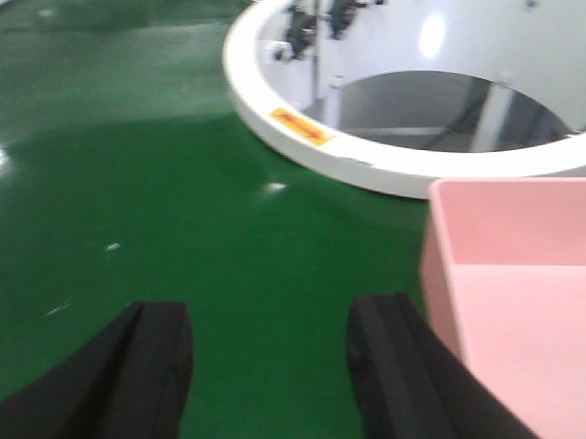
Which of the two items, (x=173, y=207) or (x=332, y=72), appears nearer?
(x=173, y=207)

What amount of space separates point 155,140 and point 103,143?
0.07 meters

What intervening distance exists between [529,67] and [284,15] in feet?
1.56

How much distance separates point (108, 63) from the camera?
76.2 cm

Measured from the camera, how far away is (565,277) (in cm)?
45.2

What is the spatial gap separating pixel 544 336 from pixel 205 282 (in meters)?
0.29

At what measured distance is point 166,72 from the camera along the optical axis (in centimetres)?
73.8

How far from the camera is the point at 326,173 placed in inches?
21.69

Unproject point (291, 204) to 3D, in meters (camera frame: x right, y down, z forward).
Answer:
(-0.002, -0.016, 0.531)

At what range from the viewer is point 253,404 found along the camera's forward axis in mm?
389

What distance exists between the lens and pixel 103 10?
90.1cm

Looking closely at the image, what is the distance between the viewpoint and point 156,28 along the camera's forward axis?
2.758 ft

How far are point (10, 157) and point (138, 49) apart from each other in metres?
0.29

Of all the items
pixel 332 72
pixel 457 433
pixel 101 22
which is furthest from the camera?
pixel 332 72

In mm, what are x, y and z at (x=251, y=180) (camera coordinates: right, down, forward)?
(-46, -44, 560)

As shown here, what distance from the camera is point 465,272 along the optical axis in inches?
18.05

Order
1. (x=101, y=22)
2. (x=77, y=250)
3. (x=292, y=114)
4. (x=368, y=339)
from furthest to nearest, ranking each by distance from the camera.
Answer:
(x=101, y=22), (x=292, y=114), (x=77, y=250), (x=368, y=339)

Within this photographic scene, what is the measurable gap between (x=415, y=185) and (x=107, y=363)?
0.45 meters

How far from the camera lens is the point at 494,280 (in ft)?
1.48

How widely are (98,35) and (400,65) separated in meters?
0.60

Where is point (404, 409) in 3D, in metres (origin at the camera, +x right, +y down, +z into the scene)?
(0.018, 0.031, 0.084)

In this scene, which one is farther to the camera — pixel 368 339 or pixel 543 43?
pixel 543 43
